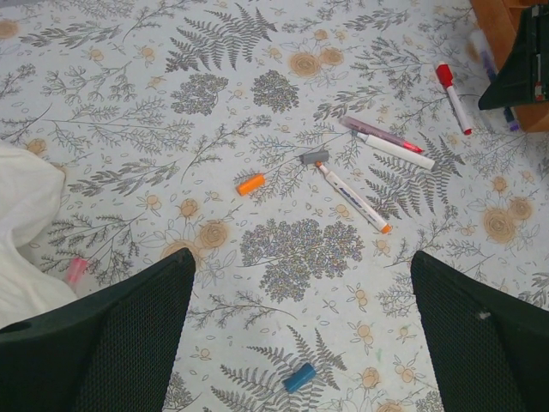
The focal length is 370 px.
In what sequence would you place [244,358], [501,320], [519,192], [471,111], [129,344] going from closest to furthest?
[501,320], [129,344], [244,358], [519,192], [471,111]

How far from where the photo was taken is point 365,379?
350 millimetres

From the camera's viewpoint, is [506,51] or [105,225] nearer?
[105,225]

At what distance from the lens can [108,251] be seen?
377mm

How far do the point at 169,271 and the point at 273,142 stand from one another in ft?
1.064

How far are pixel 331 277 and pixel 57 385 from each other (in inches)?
12.98

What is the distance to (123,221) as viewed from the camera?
38.9 centimetres

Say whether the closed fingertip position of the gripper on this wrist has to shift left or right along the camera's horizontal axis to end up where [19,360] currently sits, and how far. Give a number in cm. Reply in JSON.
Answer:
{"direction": "left", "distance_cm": 5.3}

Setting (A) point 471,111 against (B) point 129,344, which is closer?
(B) point 129,344

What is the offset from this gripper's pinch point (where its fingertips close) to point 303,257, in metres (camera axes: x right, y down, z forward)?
(0.019, 0.034, 0.239)

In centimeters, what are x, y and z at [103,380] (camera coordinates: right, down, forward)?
(-3.8, 3.9, 8.6)

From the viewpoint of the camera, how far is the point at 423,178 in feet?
1.414

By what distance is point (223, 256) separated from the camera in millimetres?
383

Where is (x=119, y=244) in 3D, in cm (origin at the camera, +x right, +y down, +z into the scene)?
(-15.2, 3.8, 38.0)

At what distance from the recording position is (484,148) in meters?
0.453

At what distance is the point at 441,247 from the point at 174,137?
0.326 meters

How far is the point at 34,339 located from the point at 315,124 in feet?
1.342

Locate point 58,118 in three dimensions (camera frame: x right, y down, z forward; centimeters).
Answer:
(-23.3, -9.5, 42.3)

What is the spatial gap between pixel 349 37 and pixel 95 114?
0.335m

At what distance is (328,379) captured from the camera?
0.348 metres

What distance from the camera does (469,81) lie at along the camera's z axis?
49.0 cm

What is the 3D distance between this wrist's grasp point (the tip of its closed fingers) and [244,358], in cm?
24.0

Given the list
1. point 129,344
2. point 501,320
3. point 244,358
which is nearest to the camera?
point 501,320

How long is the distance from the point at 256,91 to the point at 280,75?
0.133 feet

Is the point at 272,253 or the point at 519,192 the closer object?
the point at 272,253

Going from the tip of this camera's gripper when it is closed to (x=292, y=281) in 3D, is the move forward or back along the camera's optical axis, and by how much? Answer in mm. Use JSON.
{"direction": "forward", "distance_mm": 230}

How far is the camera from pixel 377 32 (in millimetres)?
507
